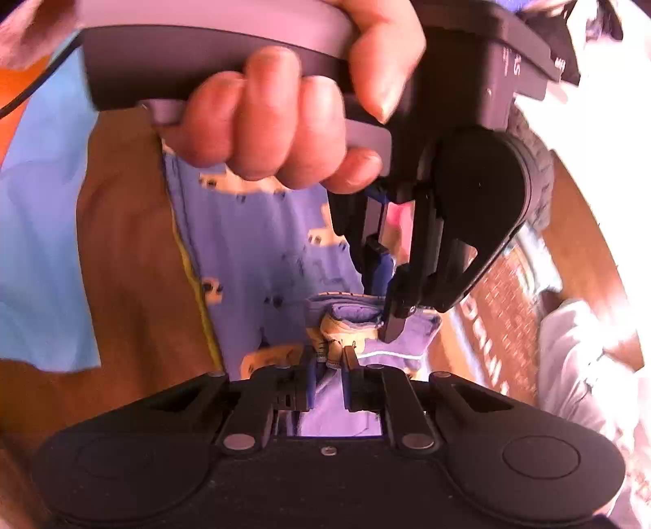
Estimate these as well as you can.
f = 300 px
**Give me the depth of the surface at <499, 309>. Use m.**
0.642 meters

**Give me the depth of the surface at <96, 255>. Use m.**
0.119 meters

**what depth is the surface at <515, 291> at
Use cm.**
91.1 centimeters

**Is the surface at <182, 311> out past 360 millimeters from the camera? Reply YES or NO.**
NO

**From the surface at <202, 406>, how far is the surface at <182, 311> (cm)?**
9.0 centimeters

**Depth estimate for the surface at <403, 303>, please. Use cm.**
16.3 centimeters

